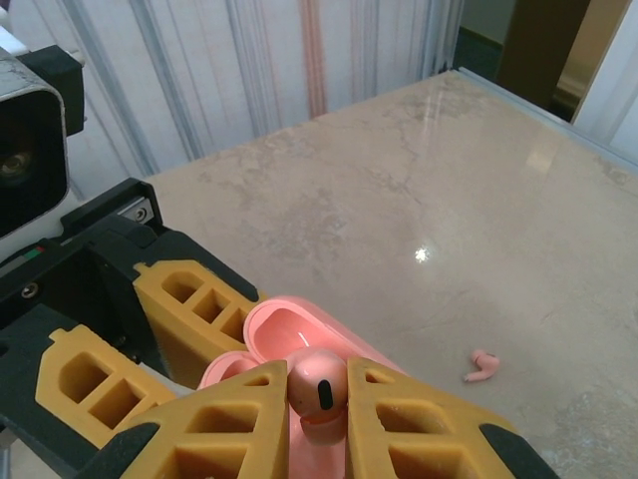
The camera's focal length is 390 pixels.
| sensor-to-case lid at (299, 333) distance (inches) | 4 |
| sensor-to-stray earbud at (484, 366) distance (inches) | 13 |
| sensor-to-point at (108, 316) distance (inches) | 6 |
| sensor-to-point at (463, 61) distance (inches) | 94 |
